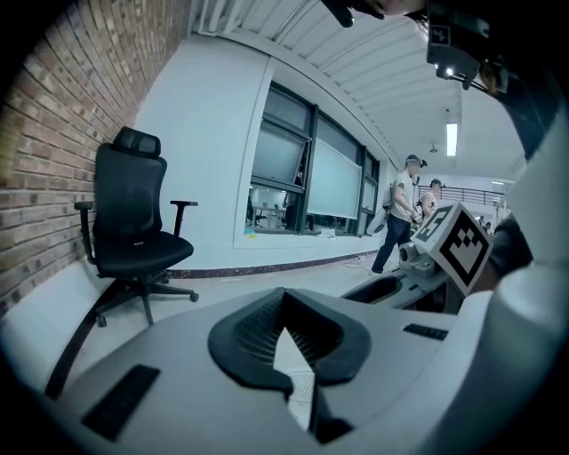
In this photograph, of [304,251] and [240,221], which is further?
[304,251]

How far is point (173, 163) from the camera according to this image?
861 millimetres

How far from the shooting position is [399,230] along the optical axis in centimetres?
146.0

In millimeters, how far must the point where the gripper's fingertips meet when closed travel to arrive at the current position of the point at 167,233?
1044

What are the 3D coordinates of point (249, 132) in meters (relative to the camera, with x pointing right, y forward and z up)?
(-0.326, 1.143, 0.907)

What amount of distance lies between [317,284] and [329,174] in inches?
73.62

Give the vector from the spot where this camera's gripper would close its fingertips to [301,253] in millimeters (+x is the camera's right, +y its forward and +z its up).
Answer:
(240, 1603, -316)

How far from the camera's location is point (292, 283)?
1.314m

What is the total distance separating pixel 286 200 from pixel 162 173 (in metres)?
1.545

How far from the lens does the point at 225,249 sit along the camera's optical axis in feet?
3.945

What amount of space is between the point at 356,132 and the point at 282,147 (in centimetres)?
195.9

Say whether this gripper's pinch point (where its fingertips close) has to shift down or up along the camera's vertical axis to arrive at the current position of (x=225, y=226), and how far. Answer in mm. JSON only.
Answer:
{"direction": "up", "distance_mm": 46}

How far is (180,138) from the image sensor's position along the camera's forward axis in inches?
33.25

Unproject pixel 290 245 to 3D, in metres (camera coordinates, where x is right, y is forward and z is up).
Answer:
(0.090, 1.592, -0.245)

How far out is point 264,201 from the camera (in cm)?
179.1

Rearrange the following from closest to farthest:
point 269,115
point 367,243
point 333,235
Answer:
point 269,115 → point 333,235 → point 367,243

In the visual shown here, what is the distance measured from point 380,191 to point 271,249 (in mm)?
3671

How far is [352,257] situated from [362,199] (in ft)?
4.624

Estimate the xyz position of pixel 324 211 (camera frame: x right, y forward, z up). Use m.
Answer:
(0.759, 2.347, 0.258)

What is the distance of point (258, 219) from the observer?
1.780 m

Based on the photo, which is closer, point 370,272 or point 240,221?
point 240,221

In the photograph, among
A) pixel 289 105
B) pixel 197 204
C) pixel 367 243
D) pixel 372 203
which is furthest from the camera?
pixel 372 203

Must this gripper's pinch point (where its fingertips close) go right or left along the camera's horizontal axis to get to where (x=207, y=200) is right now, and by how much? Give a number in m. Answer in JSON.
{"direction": "left", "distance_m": 0.657}

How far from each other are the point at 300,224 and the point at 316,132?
5.015 feet

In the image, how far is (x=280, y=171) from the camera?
1828 millimetres

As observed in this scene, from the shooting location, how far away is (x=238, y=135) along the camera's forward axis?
109.9cm

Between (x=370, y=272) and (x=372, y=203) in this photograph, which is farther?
(x=372, y=203)
